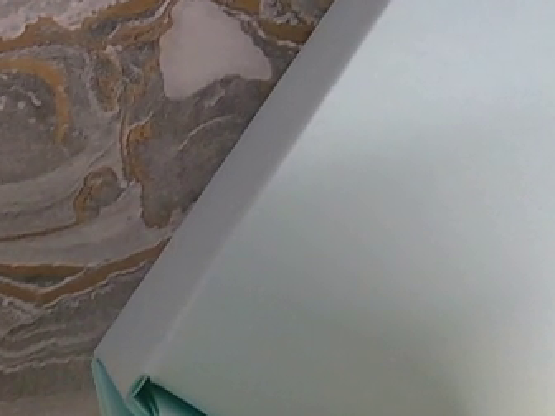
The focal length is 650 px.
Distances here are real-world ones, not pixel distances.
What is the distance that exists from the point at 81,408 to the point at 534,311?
0.076m

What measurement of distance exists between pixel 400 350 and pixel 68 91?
0.070 metres

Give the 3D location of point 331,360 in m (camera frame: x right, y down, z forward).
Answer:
(0.007, 0.021, 0.088)

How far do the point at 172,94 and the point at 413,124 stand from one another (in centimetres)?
4.8

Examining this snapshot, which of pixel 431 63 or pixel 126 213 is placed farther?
pixel 126 213

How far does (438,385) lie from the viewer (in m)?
0.094

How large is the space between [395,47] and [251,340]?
4.5cm

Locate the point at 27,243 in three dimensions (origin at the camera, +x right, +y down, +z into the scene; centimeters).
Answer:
(-4.3, 0.6, 10.8)

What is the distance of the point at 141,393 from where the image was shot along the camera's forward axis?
0.087m

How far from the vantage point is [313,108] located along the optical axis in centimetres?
9.1

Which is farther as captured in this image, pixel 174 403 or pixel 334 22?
pixel 334 22

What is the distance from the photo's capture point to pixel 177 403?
84 millimetres

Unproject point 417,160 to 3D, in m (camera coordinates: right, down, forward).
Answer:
(0.019, -0.006, 0.092)

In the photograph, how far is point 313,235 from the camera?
0.289ft

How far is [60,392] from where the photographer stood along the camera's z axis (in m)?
0.109

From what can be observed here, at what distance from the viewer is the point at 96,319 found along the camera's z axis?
11.2 centimetres

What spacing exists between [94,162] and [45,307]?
27mm

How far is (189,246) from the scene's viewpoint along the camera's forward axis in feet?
0.334

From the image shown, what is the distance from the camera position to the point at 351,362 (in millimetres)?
89

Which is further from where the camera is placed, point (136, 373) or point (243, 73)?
point (243, 73)
